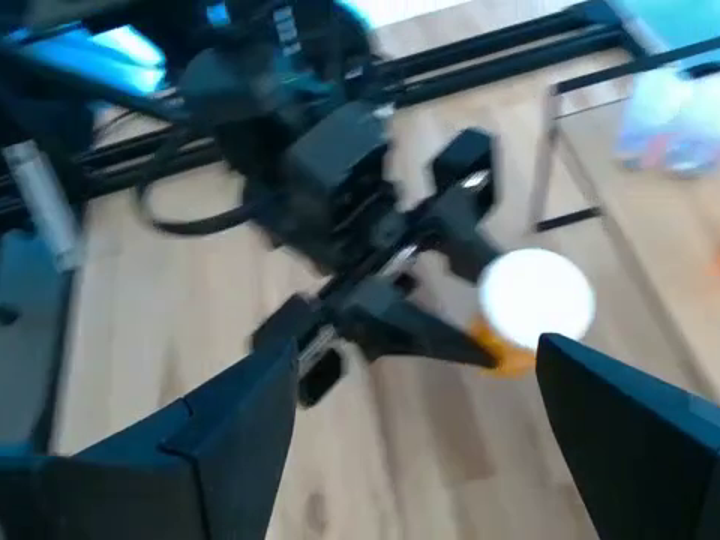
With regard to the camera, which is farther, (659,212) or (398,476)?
(398,476)

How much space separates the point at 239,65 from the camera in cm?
25.7

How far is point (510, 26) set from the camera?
633 millimetres

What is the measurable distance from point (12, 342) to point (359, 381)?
4.933 feet

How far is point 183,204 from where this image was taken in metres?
0.613

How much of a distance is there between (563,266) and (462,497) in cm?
24.8

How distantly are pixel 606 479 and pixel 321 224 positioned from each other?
18.6 centimetres

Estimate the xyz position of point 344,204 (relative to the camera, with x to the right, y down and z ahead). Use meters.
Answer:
(-0.007, -0.032, 0.239)

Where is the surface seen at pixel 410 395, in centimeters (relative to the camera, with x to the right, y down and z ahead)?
(4.6, 11.3, 43.5)

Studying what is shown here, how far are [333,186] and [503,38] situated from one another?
0.521m

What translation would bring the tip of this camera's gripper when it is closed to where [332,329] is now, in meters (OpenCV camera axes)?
(-0.029, 0.012, 0.149)

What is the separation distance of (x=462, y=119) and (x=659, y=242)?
338mm

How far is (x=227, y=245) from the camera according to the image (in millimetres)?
567

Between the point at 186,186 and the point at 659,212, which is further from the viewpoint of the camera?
the point at 186,186

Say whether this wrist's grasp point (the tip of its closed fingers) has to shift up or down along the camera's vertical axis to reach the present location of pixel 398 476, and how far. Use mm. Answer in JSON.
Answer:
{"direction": "down", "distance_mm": 153}

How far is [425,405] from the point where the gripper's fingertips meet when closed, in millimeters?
338

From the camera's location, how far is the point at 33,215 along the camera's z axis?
2.126 feet

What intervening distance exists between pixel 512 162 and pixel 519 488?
34.1cm

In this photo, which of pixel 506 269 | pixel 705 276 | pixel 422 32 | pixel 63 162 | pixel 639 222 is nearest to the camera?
pixel 506 269

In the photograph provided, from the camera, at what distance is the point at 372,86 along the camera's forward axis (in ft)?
1.993

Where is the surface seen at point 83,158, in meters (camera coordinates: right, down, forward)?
(-0.356, -0.144, 0.637)

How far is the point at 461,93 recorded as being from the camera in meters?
0.614

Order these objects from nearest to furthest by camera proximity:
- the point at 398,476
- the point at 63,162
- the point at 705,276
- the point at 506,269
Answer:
the point at 506,269 → the point at 705,276 → the point at 398,476 → the point at 63,162

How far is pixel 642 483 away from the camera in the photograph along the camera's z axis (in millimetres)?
69

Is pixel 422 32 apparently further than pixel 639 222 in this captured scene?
Yes

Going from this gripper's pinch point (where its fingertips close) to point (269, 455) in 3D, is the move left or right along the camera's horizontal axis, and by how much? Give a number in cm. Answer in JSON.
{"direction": "left", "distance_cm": 3.1}

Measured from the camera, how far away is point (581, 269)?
0.463 meters
